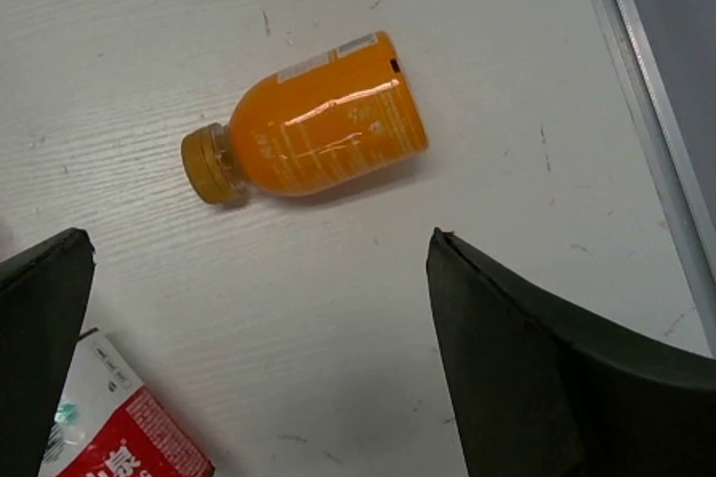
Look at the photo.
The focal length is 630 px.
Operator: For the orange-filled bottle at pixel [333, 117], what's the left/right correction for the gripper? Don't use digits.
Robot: right: three centimetres
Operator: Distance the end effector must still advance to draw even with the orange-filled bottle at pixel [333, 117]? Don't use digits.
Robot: twelve centimetres
